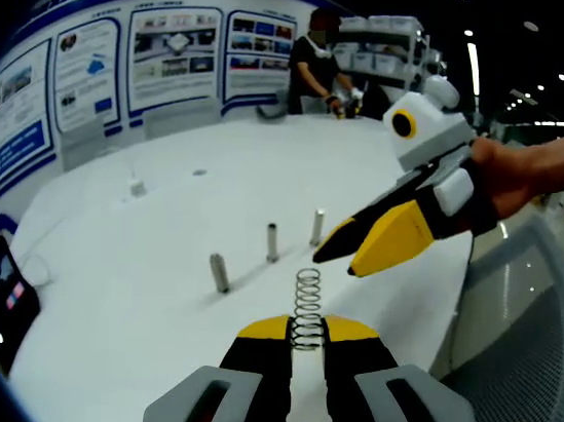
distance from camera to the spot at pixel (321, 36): 1155mm
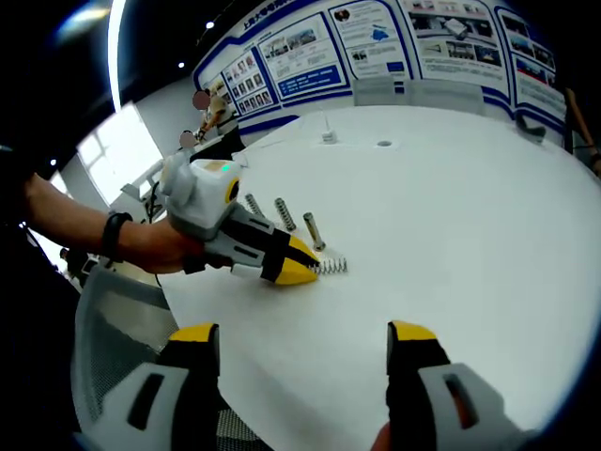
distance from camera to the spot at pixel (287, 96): 2357mm
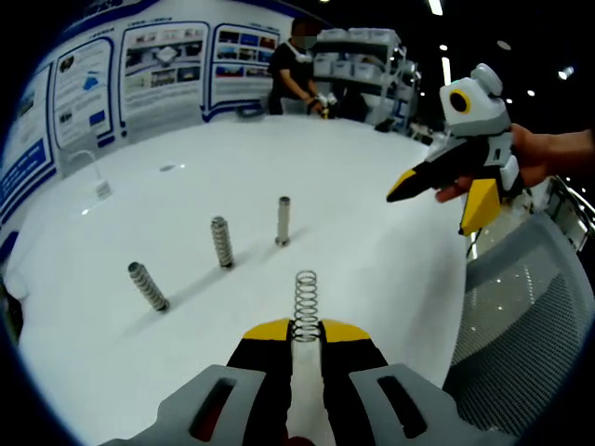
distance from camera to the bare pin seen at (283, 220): 203mm
